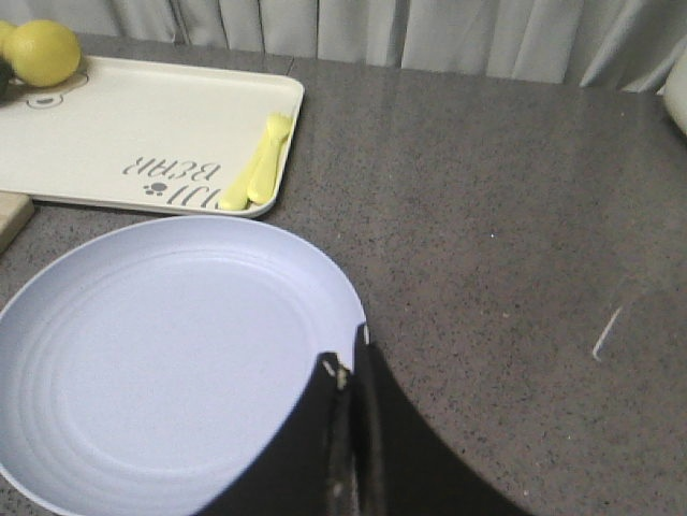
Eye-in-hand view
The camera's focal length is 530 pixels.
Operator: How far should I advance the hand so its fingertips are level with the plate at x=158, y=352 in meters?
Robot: 0.202 metres
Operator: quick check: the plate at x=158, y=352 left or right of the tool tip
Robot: left
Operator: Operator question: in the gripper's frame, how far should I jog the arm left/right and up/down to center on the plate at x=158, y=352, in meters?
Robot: left 0.123 metres, down 0.116 metres
